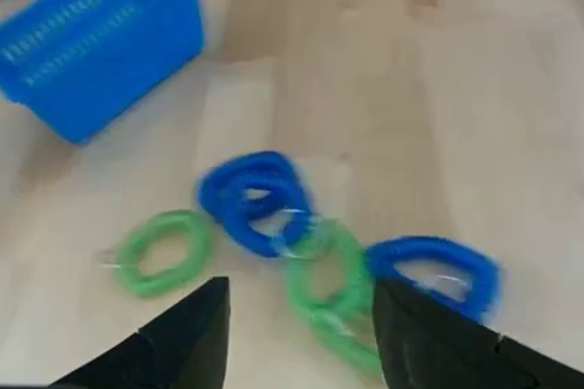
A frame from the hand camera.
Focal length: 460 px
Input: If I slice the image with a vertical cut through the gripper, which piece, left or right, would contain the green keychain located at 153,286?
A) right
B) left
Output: B
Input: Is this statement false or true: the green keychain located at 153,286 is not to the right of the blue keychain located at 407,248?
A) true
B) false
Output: A
